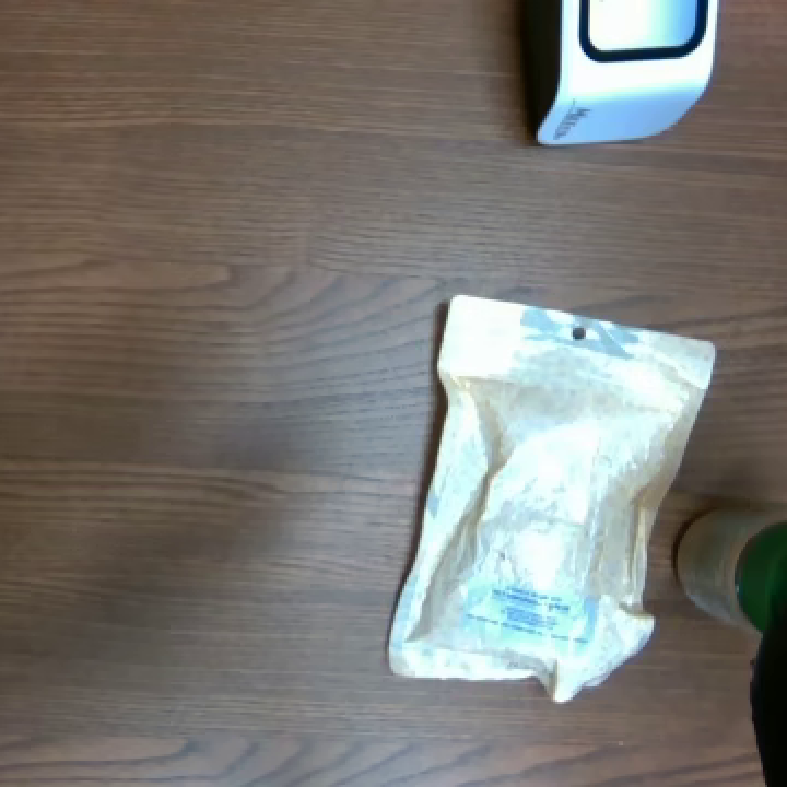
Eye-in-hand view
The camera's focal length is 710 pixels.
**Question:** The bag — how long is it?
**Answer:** Roughly 8.7 inches at its longest.

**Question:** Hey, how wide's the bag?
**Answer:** roughly 5.2 inches

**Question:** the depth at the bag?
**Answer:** 16.6 inches, roughly.

